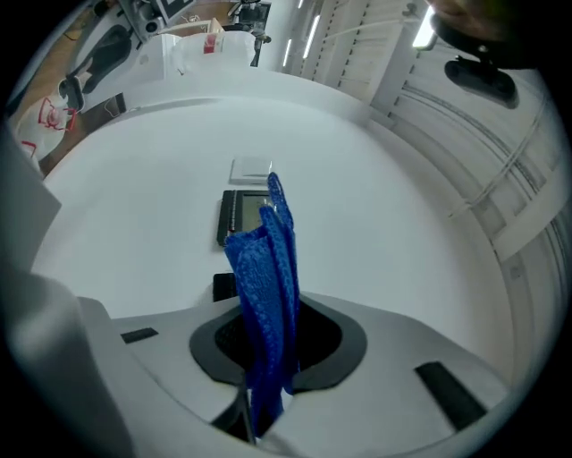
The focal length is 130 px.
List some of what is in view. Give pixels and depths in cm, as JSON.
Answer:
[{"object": "screen panel", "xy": [238, 217], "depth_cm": 16.8}, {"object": "cloth", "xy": [266, 268], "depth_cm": 7.4}]

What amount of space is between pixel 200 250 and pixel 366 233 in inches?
10.41

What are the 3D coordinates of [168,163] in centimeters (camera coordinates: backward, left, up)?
(-21.5, 24.8, 13.5)

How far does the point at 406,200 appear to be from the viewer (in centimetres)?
37.4

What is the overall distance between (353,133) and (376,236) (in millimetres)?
900

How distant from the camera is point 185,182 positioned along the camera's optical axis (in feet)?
0.645

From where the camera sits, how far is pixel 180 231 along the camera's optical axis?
0.148m

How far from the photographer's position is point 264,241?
3.19 inches

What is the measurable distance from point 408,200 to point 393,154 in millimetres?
804

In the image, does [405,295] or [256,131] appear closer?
[405,295]

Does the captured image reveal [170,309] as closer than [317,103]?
Yes

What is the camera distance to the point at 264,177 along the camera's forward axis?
0.234 metres

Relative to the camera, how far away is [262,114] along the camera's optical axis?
54.7 centimetres

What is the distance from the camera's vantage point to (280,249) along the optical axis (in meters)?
0.082

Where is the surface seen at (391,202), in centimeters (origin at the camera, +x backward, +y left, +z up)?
(-32.9, -30.5, 7.1)

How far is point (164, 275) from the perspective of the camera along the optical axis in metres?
0.113

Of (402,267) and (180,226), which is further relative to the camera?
(402,267)

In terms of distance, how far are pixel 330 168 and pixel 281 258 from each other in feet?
1.093
